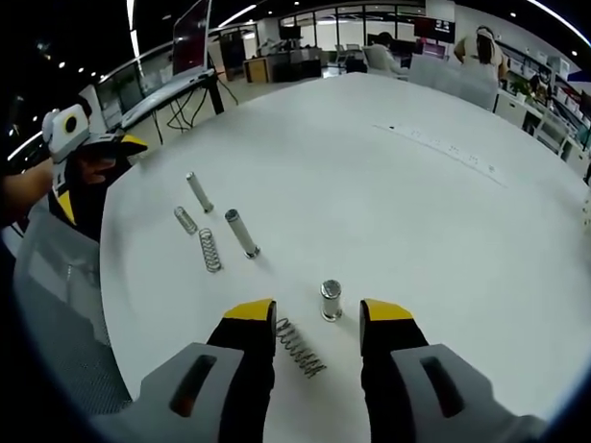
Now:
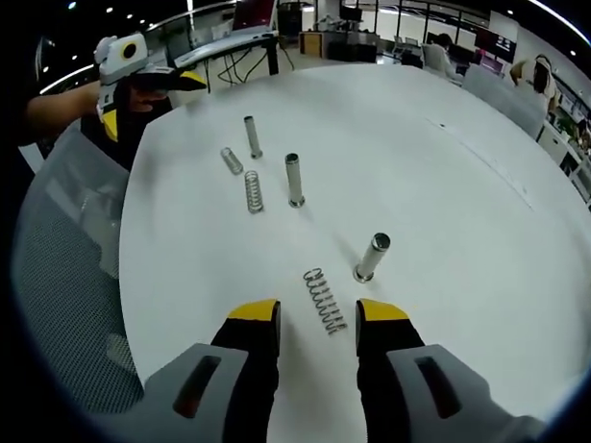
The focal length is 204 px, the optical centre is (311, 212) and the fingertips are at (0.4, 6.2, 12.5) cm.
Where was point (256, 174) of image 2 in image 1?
[209, 231]
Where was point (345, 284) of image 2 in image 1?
[316, 326]
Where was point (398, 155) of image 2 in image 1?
[349, 174]
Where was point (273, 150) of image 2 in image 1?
[223, 200]
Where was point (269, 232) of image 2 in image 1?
[231, 288]
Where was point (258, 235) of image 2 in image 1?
[222, 293]
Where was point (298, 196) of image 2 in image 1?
[250, 248]
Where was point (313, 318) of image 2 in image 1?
[290, 365]
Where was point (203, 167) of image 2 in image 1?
[161, 230]
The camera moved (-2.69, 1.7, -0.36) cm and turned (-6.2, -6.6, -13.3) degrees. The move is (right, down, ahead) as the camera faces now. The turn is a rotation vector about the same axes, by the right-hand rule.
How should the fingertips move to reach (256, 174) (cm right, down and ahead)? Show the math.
Match in image 1: (209, 231)
Lens distortion: too large to triangulate
Depth by eye: about 22.6 cm
Right of the camera: about -6.4 cm
Down from the camera: about -4.3 cm
Offset = (right, down, depth) - fingertips = (-6.4, -4.3, 22.6) - (0.4, 6.2, 12.5) = (-6.8, -10.5, 10.1) cm
Between the fingers? no
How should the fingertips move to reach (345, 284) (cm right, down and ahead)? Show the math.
Match in image 1: (316, 326)
Lens distortion: too large to triangulate
Depth by eye: about 15.4 cm
Right of the camera: about 2.7 cm
Down from the camera: about 5.8 cm
Offset = (right, down, depth) - fingertips = (2.7, 5.8, 15.4) - (0.4, 6.2, 12.5) = (2.3, -0.4, 2.9) cm
Between the fingers? no
